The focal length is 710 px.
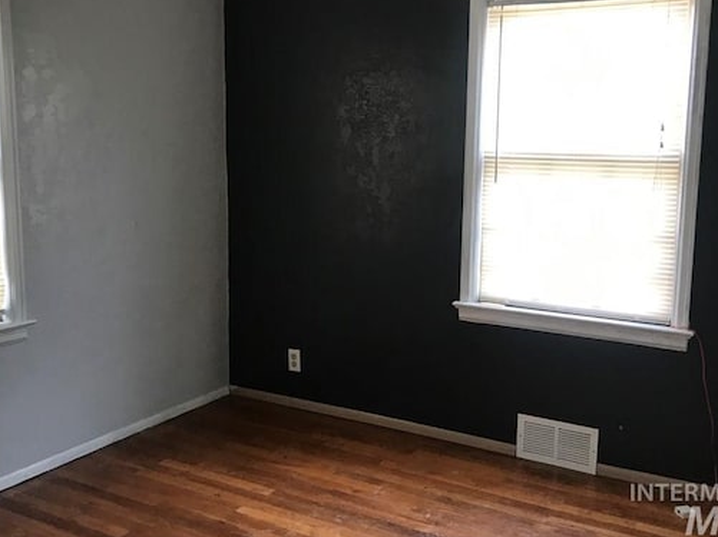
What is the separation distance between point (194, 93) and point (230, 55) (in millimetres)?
321

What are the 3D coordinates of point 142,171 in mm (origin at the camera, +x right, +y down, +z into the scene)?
(-1048, -474, 3474)

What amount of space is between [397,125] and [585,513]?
189 cm

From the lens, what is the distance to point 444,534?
2662 millimetres

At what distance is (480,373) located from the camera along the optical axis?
11.1 feet

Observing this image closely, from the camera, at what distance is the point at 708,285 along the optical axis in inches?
111

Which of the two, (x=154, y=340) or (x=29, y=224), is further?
(x=154, y=340)

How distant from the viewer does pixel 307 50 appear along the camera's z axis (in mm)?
3612

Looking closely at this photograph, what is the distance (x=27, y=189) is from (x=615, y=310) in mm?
2506

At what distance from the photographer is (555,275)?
314cm

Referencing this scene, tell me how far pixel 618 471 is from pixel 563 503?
37cm

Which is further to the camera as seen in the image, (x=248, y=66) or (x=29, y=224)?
(x=248, y=66)

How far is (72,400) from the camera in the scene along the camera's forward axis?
3252 millimetres

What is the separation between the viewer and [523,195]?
3147mm

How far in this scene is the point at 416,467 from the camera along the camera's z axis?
3.22 metres

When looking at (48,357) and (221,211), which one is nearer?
(48,357)

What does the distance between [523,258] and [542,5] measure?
1101 mm

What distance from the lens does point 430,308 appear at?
3472 mm

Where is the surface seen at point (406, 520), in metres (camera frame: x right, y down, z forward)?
(0.18, 0.96, 2.76)

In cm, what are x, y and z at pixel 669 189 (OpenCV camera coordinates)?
(126, -32, 285)

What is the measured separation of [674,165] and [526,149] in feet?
2.01
